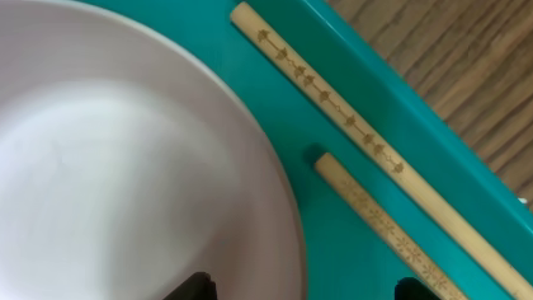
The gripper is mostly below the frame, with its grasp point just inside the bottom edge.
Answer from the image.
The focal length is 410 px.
* **the wooden stick near 248,20 horizontal side vs hand:** Left.
* **the round pale pink plate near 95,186 horizontal side vs hand:** Left.
* **gripper advance to level with the wooden stick near 248,20:** 2.4 inches.
* **TCP advance needed to reach the round pale pink plate:** 1.3 inches.
* **the wooden stick near 248,20 offset above or below gripper aim (wrist camera):** Up by 2.0 inches.
